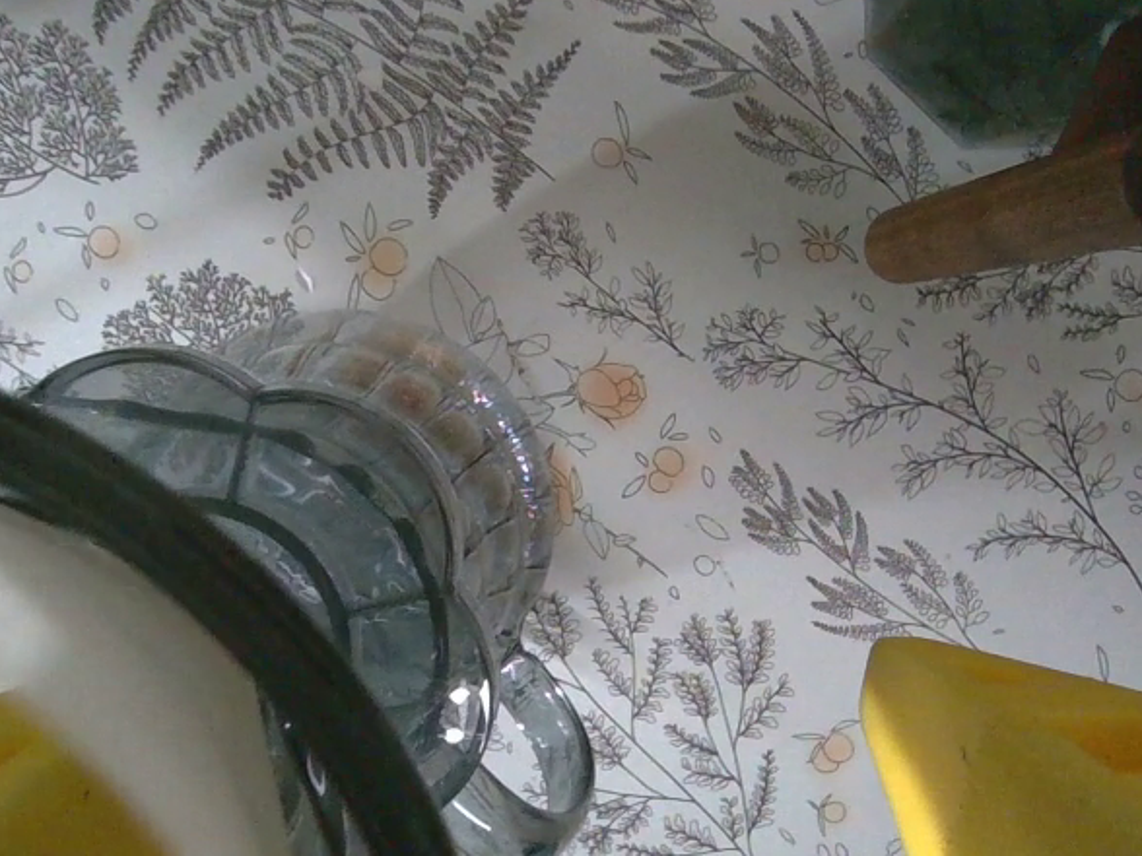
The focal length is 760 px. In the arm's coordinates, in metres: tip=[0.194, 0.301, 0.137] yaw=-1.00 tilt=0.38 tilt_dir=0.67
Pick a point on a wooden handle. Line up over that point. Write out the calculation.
Wooden handle: pixel (1071, 204)
Going straight down, the gripper lands at: (550, 487)
Gap right in the image ≈ 0.090 m
Gap up in the image ≈ 0.064 m
Image right, in the arm's axes = (cos(yaw), sin(yaw)) = (cos(-1.00), sin(-1.00)) = (0.540, -0.841)
Image up, in the arm's axes = (-sin(yaw), cos(yaw)) = (0.841, 0.540)
Move = gap right * image right + gap up * image up = 0.090 * (0.540, -0.841) + 0.064 * (0.841, 0.540) = (0.102, -0.041) m
Goal = tip + move = (0.194, 0.301) + (0.102, -0.041) = (0.296, 0.260) m
Distance to move = sqrt(0.102^2 + (-0.041)^2) = 0.110 m
Lined up already (within 0.02 m)? 0.110 >= 0.02, so no
